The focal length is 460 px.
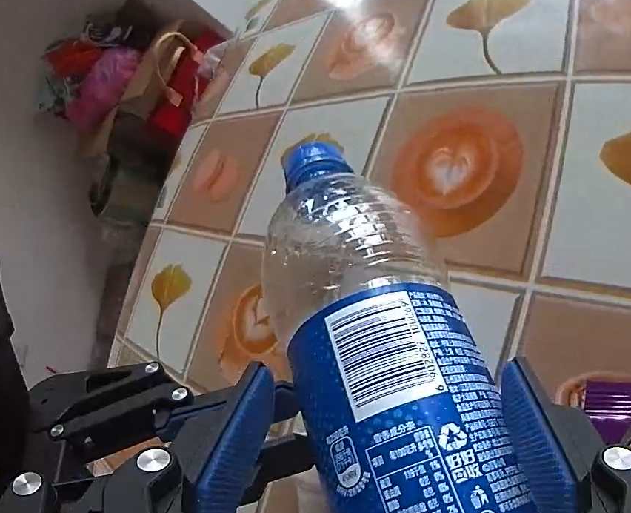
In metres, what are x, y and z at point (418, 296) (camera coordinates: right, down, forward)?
(0.025, 0.010, 0.110)

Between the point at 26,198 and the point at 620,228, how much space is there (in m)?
1.650

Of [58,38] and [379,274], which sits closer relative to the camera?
[379,274]

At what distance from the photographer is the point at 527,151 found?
0.166m

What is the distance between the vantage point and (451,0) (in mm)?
228

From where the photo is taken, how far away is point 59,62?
1.151m

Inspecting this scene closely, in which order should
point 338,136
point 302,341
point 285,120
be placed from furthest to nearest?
point 285,120
point 338,136
point 302,341

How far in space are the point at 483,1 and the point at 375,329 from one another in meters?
0.206

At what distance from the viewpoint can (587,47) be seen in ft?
0.527

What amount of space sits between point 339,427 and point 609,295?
100mm

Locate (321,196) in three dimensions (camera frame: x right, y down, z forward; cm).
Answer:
(0.2, -1.8, 14.0)

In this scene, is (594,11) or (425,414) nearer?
(425,414)

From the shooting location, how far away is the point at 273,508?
0.624 feet

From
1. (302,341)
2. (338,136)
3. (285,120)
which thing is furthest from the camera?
(285,120)

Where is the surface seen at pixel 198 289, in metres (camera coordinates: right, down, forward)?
(-0.075, 0.021, 0.286)

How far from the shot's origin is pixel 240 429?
0.091m

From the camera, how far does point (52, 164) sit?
1.367 m

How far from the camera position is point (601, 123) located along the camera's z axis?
5.79 inches

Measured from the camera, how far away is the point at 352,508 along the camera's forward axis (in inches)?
3.46

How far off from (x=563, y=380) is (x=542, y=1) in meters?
0.185

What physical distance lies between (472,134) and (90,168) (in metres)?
1.567

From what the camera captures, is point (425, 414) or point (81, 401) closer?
point (425, 414)

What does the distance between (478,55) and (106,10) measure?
1325 mm
